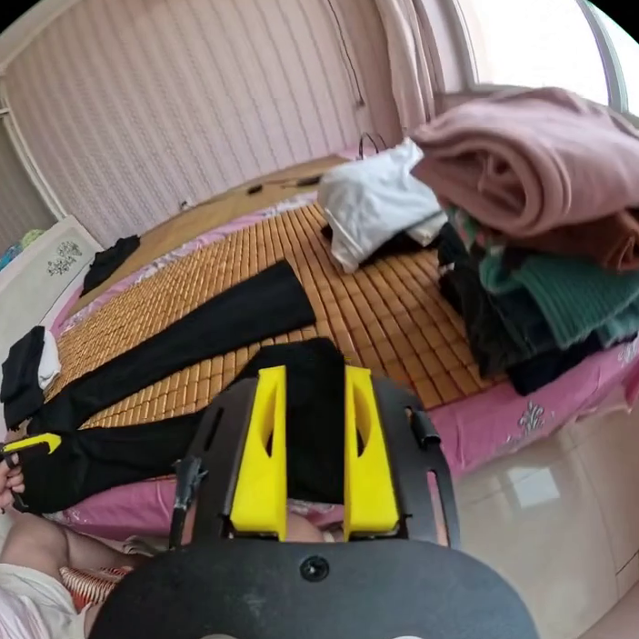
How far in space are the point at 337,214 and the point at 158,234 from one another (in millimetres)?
1474

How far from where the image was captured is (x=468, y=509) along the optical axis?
1.886ft

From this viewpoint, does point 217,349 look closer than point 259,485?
No

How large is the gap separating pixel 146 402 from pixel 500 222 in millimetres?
610

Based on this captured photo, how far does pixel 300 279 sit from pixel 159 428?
411 millimetres

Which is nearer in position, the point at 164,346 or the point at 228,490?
the point at 228,490

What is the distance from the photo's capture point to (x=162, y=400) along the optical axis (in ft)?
1.38

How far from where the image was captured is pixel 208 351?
468mm

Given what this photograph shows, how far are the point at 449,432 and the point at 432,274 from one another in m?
0.31

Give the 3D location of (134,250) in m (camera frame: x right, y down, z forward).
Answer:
(-1.227, -0.517, 1.461)

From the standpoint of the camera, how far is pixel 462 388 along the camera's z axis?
296mm

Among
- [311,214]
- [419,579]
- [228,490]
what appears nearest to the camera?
[419,579]

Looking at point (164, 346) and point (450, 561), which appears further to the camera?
point (164, 346)

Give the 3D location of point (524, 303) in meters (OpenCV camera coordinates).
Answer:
(0.228, -0.029, 0.237)

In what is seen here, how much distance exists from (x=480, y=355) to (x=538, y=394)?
107 mm

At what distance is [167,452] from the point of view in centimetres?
32.5

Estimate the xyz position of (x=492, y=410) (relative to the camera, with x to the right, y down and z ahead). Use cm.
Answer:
(22.6, 10.7, 27.5)

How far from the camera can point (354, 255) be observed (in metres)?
0.52

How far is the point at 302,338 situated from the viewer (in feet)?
1.43

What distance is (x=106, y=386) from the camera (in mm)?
503

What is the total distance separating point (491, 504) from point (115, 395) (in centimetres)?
111.6

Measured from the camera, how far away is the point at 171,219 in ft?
5.50

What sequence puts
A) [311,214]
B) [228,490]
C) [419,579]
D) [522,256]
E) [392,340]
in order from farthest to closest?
[311,214] → [392,340] → [522,256] → [228,490] → [419,579]
